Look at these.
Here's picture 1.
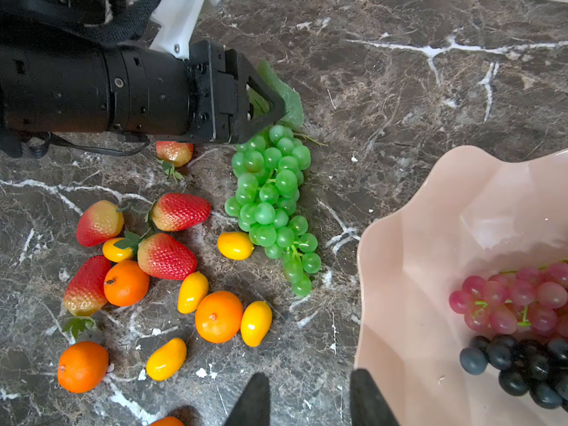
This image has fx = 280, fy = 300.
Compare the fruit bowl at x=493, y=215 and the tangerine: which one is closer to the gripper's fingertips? tangerine
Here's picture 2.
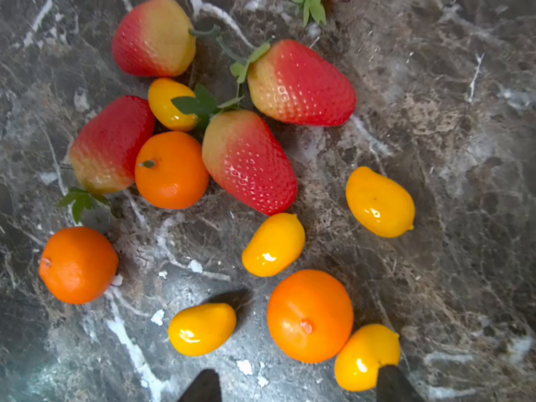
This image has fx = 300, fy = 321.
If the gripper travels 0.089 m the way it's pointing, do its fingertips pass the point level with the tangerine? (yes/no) yes
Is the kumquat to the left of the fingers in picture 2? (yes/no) no
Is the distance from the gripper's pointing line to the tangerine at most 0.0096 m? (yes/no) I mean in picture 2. no
